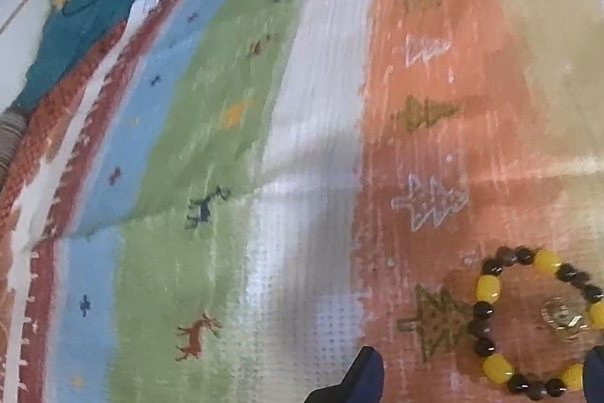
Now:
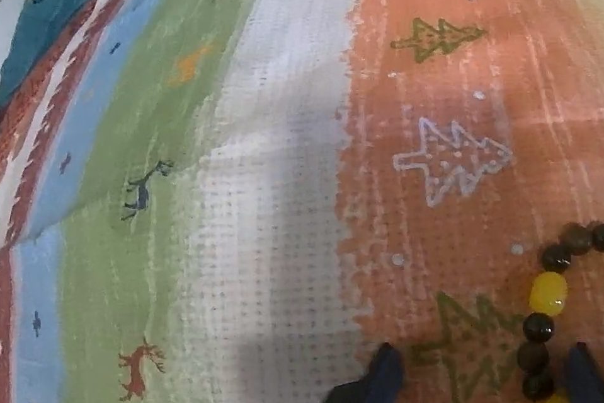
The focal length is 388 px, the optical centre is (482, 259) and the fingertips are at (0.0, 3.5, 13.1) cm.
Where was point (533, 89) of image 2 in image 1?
[486, 155]
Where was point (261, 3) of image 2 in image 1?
[292, 70]
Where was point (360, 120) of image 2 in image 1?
[369, 174]
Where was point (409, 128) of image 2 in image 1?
[402, 180]
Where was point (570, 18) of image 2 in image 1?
[520, 98]
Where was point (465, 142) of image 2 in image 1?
[438, 191]
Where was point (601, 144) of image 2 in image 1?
[529, 195]
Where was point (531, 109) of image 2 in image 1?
[484, 170]
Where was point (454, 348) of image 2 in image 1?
[424, 321]
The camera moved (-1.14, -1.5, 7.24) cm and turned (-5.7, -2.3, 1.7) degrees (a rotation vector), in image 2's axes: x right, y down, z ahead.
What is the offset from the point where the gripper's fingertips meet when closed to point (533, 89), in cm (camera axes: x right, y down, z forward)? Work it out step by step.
Same point in image 1: (486, 155)
Lens distortion: too large to triangulate
Estimated depth ≈ 14.6 cm
Right of the camera ≈ 2.1 cm
Down from the camera ≈ -6.9 cm
From the fingertips = (right, down, depth) − fingertips = (2.1, -6.9, 14.6) − (0.0, 3.5, 13.1) = (2.1, -10.4, 1.5) cm
Would closing now pinch that exact spot? no
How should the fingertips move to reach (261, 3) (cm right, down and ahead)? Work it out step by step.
Same point in image 1: (292, 70)
Lens distortion: too large to triangulate
Estimated depth ≈ 16.3 cm
Right of the camera ≈ -13.0 cm
Down from the camera ≈ -15.0 cm
From the fingertips = (right, down, depth) − fingertips = (-13.0, -15.0, 16.3) − (0.0, 3.5, 13.1) = (-13.0, -18.5, 3.2) cm
Would closing now pinch that exact spot? no
